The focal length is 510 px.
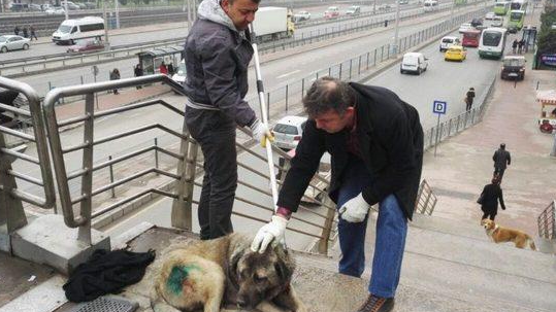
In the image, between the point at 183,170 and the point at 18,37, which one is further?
the point at 18,37

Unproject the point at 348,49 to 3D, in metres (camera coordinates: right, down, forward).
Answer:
(5.88, -8.90, 42.58)

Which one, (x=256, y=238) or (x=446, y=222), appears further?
(x=446, y=222)

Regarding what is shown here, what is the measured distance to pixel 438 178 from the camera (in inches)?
620

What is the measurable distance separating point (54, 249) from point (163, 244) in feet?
2.60

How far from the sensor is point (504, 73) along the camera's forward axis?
33125 mm

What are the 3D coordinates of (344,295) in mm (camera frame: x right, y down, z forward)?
(422, 890, 3247)

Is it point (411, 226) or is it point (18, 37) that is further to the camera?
point (18, 37)

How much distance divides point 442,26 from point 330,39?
18.0 metres

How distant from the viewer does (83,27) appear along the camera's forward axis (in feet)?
120

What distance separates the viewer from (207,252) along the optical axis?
10.4 ft

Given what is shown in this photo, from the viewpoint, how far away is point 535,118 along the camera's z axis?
24454 mm

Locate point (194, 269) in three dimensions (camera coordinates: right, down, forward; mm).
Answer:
(-487, 661, 2976)

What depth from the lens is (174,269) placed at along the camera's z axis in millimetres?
2999

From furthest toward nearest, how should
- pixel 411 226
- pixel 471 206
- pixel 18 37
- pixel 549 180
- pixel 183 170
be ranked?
pixel 18 37 > pixel 549 180 > pixel 471 206 > pixel 411 226 > pixel 183 170

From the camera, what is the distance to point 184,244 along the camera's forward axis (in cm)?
368

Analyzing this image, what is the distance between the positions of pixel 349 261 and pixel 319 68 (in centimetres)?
3031

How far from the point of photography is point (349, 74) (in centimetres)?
3037

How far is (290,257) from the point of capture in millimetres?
3042

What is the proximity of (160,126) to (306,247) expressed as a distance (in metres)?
7.07

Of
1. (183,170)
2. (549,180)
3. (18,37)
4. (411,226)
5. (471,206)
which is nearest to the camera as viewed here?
(183,170)

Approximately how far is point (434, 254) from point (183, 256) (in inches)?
176

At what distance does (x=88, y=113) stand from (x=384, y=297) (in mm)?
2097
